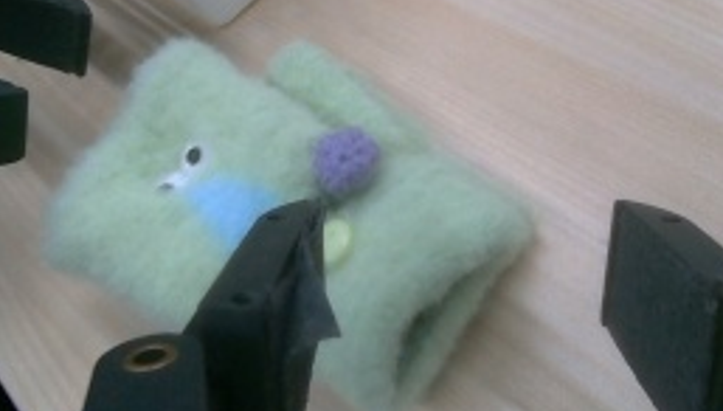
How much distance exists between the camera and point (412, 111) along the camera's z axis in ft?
0.65

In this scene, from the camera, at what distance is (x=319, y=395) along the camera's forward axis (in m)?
0.16

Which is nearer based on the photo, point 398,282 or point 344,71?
point 398,282

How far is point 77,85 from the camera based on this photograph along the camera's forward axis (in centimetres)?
25.4

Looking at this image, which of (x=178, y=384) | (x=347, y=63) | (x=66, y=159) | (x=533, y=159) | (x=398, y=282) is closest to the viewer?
(x=178, y=384)

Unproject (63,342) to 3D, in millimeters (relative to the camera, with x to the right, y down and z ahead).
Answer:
(-92, 42, 198)

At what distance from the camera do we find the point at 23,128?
0.514 feet

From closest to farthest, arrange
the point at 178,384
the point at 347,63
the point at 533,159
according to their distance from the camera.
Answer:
1. the point at 178,384
2. the point at 533,159
3. the point at 347,63

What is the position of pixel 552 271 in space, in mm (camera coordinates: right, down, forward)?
(50, 17, 158)

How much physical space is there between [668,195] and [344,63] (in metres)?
0.12

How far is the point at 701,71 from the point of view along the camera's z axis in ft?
0.56

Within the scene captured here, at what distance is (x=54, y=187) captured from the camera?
0.760 feet

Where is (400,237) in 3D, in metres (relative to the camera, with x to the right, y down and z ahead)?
(0.010, 0.008, 0.148)

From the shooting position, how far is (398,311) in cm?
14.2

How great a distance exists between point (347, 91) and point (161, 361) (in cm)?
12.9

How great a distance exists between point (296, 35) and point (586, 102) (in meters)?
0.11

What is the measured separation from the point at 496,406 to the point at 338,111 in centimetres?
9.2

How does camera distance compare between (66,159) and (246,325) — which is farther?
(66,159)

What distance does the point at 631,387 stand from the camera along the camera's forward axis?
139mm

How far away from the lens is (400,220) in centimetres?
15.1

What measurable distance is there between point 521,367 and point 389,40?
121 mm

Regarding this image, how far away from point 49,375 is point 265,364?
0.506 ft

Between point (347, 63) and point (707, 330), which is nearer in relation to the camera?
point (707, 330)
